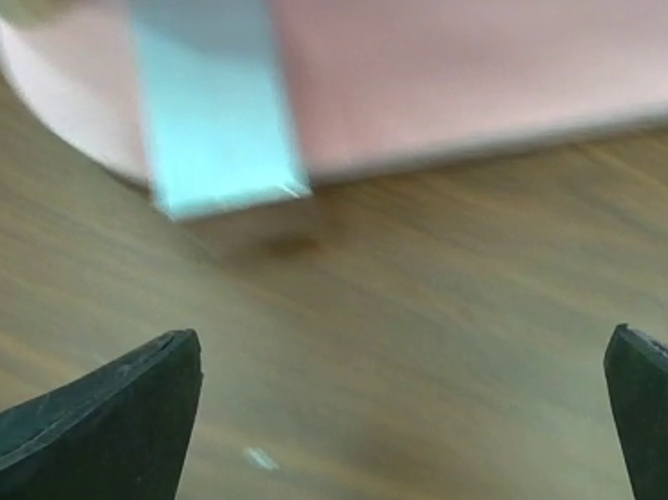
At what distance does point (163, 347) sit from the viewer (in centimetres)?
13.7

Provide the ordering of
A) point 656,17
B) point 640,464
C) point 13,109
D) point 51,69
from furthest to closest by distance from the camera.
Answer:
point 13,109 → point 51,69 → point 656,17 → point 640,464

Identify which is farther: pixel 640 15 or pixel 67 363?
pixel 67 363

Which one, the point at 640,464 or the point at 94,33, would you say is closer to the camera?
the point at 640,464

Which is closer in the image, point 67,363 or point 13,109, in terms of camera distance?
point 67,363

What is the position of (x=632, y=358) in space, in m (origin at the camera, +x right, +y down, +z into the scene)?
(0.057, 0.021, 0.131)

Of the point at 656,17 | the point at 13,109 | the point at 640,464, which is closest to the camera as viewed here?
the point at 640,464

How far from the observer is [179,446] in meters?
0.140

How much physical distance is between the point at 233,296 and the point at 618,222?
15.5 cm

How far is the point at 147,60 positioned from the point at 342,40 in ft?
0.276

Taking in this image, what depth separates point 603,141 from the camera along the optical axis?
11.01 inches

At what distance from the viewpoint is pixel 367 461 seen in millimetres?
265

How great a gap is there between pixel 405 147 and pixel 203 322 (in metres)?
0.103

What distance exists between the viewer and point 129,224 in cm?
29.3

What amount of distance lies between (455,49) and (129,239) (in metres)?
0.148

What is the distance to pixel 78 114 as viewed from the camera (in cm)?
27.4

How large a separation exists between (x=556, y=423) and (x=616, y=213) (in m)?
0.086

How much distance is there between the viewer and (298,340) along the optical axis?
0.908ft

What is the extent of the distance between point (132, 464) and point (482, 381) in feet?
0.570

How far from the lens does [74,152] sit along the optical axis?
302 millimetres

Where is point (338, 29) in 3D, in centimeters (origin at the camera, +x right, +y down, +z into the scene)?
(0.2, -8.3, 27.1)

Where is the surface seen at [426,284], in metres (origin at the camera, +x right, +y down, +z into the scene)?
(0.037, 0.013, 0.276)

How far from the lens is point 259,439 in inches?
10.67
